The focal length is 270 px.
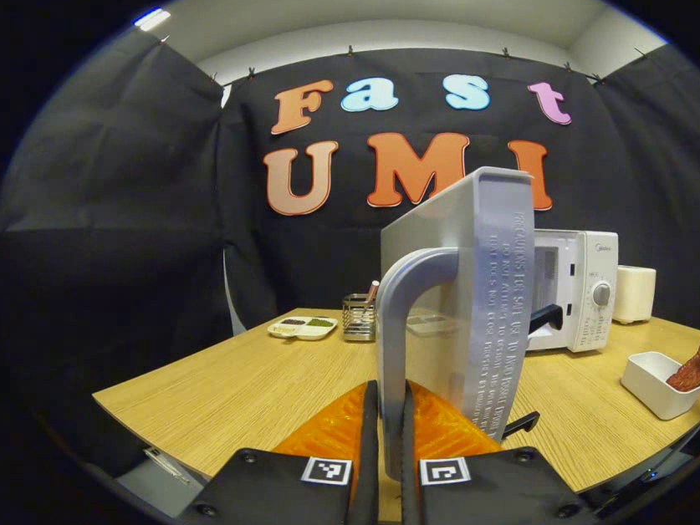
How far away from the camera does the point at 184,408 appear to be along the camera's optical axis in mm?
248

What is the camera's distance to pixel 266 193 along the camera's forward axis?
3.283 ft

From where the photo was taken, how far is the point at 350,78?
35.51 inches

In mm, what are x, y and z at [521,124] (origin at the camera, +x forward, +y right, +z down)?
(727, 620, -608)

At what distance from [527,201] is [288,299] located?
1.053m

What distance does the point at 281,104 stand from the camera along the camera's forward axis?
38.23 inches

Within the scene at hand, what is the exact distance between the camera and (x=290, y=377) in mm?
382

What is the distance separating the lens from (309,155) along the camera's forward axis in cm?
93.8

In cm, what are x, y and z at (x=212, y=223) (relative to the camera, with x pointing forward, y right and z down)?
(97.0, -56.0, -17.8)

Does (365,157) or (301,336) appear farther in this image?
(365,157)

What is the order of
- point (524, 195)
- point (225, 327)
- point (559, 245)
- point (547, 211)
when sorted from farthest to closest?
1. point (225, 327)
2. point (547, 211)
3. point (559, 245)
4. point (524, 195)

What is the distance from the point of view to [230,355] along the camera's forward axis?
459mm

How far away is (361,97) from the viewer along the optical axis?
0.886 m

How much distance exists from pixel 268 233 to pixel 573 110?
143.1 cm

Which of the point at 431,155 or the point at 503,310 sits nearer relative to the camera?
the point at 503,310

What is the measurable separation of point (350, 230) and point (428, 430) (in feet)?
2.865

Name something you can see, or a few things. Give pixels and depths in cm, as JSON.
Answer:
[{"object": "smooth curved handle", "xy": [396, 333], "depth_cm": 10.3}]

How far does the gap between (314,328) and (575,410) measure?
568mm
